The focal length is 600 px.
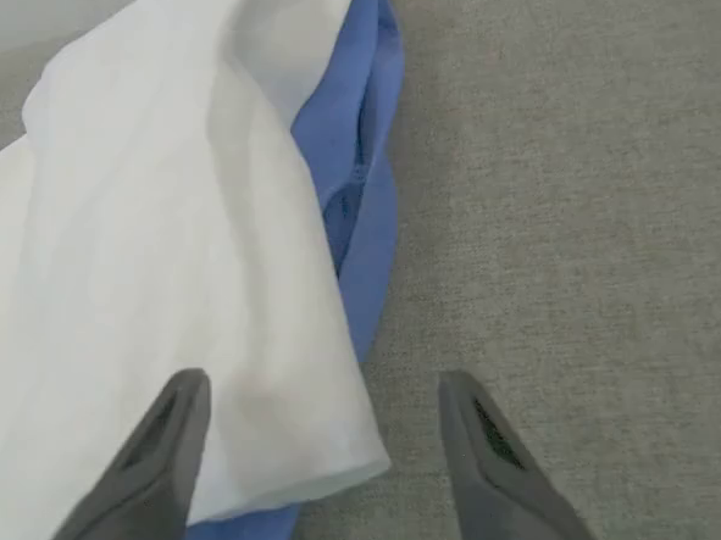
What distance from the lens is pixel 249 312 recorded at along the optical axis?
4.50 inches

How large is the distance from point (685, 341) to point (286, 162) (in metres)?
0.104

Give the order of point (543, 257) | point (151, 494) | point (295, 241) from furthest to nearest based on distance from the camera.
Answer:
point (543, 257) → point (295, 241) → point (151, 494)

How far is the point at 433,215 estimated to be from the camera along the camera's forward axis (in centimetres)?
18.7

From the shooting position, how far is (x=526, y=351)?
0.506 feet

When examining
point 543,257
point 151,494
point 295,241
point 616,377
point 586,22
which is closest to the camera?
point 151,494

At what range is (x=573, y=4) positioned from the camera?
0.791 ft

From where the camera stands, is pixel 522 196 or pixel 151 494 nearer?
pixel 151 494

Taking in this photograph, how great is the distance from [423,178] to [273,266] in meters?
0.090

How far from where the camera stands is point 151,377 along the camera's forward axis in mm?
121

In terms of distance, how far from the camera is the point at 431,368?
0.156m

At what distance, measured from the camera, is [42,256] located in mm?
167

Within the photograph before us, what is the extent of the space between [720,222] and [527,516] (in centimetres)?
12.2

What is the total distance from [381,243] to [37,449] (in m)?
0.099

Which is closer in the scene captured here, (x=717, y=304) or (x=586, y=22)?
(x=717, y=304)

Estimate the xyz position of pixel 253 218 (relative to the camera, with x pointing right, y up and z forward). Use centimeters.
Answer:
(-2.3, 1.0, 12.6)

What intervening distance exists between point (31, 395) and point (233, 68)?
0.312 feet

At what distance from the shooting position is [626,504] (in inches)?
5.13

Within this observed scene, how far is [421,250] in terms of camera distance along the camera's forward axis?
179 mm

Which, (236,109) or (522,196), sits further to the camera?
(522,196)

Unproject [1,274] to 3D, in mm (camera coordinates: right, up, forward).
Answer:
(-121, -2, 196)

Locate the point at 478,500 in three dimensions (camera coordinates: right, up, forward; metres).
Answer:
(0.017, -0.034, 0.089)

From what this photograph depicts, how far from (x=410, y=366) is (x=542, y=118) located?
99mm
